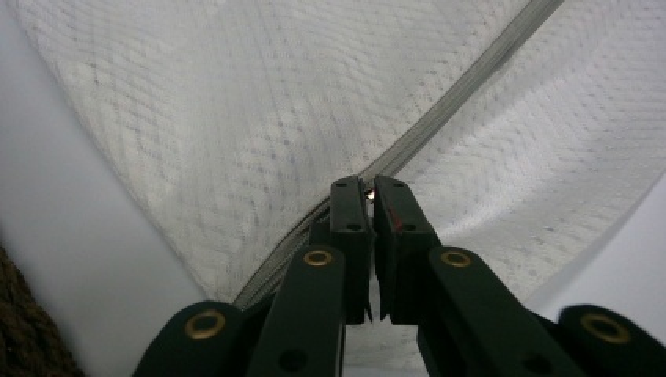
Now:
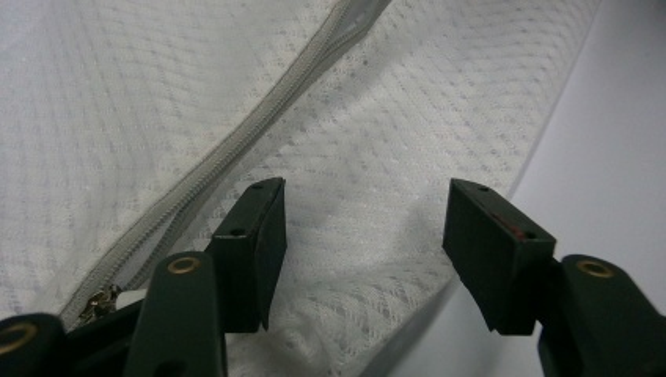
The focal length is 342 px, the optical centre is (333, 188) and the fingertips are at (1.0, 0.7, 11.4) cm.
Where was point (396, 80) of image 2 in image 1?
[526, 105]
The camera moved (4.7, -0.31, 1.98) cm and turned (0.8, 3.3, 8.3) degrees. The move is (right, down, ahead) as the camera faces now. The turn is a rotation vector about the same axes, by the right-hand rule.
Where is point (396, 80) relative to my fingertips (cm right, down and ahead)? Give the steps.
Same point in image 1: (526, 105)
Lens distortion: small
Corrected for the turn = (526, 105) rotated by (-0.8, -3.3, -8.3) degrees = (487, 88)
Parallax in x = 487 - 396 = 91 px
Pixels from centre = 487 - 333 = 154 px
Depth = (focal length × move right - pixels from centre × move ahead) / parallax = (342 × 4.7 - 154 × 1.98) / 91 = (1607.4 - 304.92) / 91 = 1302.48 / 91 = 14.3 cm
Right of the camera = (x - centre x) × depth / focal length = (396 - 333) × 14.3 / 342 = 2.6 cm
Down from the camera = (y - centre y) × depth / focal length = (80 - 188) × 14.3 / 342 = -4.5 cm
Offset = (right, down, depth) - fingertips = (2.6, -4.5, 14.3) - (1.0, 0.7, 11.4) = (1.6, -5.2, 2.9) cm
Between the fingers? no
